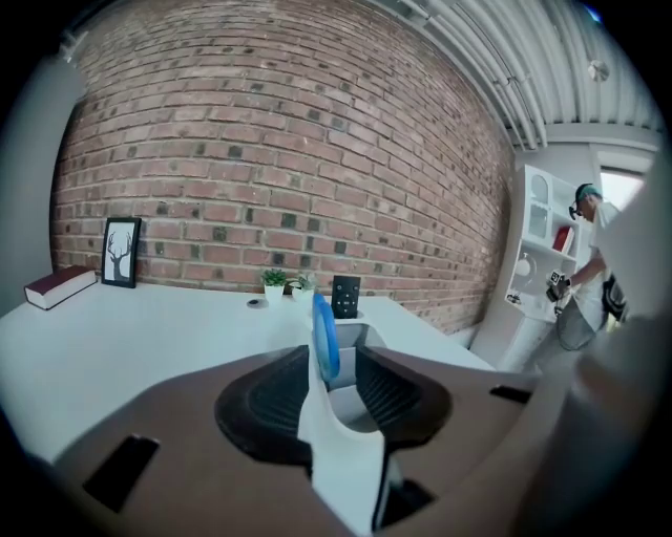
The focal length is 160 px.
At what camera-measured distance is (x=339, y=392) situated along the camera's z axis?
0.391ft

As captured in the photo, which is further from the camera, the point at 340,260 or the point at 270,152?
the point at 340,260

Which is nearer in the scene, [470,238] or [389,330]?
[389,330]

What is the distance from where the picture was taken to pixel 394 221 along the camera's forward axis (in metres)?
0.595

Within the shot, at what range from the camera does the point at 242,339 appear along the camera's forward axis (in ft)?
0.859

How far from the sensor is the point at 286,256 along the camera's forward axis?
1.570ft

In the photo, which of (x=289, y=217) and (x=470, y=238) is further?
(x=470, y=238)

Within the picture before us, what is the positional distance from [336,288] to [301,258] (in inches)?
12.01

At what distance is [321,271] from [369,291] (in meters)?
0.224

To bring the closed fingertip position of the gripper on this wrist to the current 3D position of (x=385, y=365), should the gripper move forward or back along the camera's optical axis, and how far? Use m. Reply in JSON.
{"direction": "back", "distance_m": 0.041}

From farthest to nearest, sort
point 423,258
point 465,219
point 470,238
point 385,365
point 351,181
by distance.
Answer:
1. point 470,238
2. point 465,219
3. point 423,258
4. point 351,181
5. point 385,365

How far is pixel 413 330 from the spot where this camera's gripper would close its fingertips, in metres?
0.373

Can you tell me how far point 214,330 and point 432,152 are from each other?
1.024m

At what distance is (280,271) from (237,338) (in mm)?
220

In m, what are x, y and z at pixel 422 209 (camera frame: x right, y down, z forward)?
(0.389, -0.267, 0.638)

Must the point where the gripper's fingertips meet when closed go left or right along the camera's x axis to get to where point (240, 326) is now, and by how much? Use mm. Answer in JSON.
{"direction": "left", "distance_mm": 208}

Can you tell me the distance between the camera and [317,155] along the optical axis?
0.429 meters

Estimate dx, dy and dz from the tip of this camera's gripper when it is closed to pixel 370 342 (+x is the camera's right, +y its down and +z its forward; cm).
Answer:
(3.6, 4.2, 8.1)

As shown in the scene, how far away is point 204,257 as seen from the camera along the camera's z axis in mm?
387

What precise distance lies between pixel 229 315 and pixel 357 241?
45.0 centimetres

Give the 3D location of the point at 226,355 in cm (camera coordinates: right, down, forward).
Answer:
(-18.4, 14.6, 21.6)

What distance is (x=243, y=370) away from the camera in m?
0.062

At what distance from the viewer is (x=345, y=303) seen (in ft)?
0.734

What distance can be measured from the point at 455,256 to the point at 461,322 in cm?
74.7

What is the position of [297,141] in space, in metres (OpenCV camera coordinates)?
(-0.115, -0.385, 0.396)

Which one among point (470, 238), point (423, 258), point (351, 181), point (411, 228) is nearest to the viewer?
point (351, 181)

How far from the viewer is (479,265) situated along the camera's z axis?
103.3 cm
